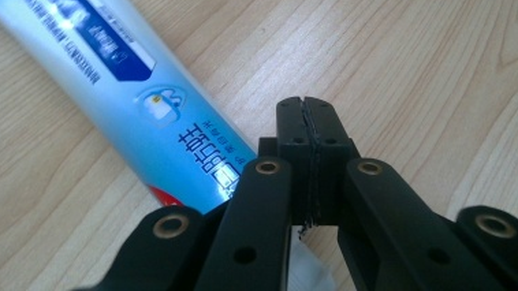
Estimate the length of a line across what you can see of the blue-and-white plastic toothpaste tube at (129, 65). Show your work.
Actual size ≈ 3.8 cm
Edge pixels: (82, 108), (159, 39)
Apparent size = √((159 - 82)² + (108 - 39)²) = 103 px
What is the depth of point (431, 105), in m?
0.141
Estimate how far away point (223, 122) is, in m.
0.108
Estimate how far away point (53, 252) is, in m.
0.111
